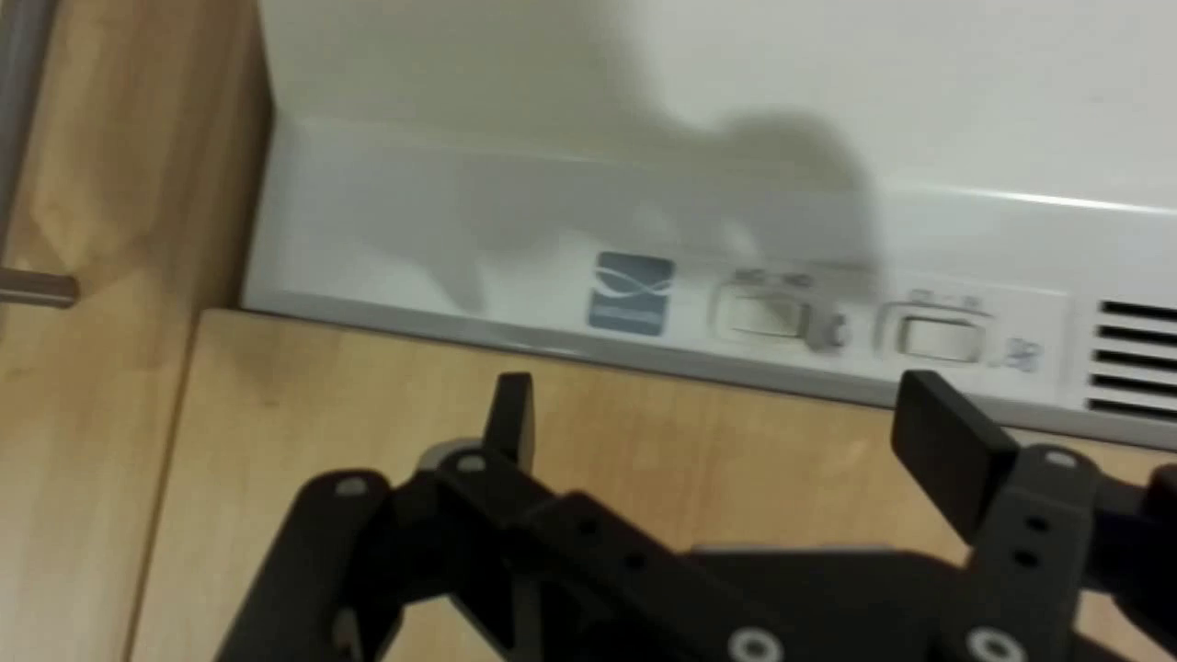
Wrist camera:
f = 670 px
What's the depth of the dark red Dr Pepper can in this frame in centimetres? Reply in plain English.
I don't see any dark red Dr Pepper can in this image.
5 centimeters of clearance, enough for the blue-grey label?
Yep.
